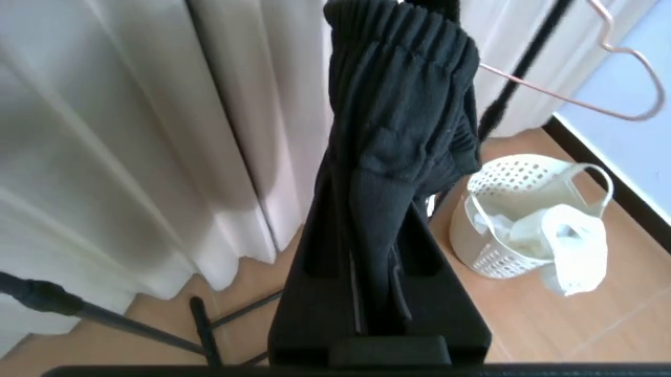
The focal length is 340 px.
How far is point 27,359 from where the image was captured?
1.13 meters

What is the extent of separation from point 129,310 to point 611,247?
1865mm

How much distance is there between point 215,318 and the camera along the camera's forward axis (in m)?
1.20

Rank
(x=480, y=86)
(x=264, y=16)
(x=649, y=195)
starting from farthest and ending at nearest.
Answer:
(x=649, y=195), (x=480, y=86), (x=264, y=16)

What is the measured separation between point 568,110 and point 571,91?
0.10m

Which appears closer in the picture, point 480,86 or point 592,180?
point 480,86

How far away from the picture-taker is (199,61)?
56.7cm

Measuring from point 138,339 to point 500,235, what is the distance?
1.37m

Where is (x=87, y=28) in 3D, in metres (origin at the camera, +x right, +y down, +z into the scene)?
(-0.327, -0.214, 0.456)

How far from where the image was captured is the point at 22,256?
742mm

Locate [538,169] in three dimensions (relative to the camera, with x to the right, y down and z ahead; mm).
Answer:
(744, -70, 1225)

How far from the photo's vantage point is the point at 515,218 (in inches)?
53.61

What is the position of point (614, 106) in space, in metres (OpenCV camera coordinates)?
(1.141, -0.331, 1.365)

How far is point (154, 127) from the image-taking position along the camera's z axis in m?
0.64

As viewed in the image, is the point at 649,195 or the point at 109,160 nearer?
the point at 109,160

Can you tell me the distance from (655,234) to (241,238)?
1.64m

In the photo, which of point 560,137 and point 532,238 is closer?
point 532,238

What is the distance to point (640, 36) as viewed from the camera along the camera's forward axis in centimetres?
120.7

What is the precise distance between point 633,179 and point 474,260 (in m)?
0.82

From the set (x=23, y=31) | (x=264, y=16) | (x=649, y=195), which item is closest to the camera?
(x=23, y=31)

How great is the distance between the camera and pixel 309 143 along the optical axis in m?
0.91

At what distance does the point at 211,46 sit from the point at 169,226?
0.48 metres

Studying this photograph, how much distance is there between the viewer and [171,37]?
514 mm
